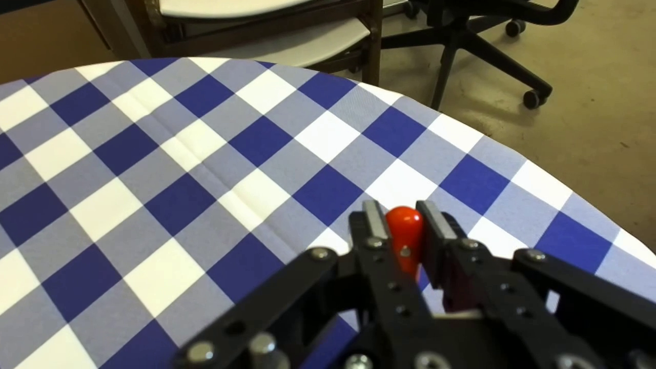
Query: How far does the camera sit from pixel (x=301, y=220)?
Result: 30.3 cm
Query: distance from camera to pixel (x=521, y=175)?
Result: 31.7 cm
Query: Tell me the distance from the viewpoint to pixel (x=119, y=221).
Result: 30.9 cm
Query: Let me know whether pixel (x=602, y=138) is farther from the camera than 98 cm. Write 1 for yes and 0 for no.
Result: 1
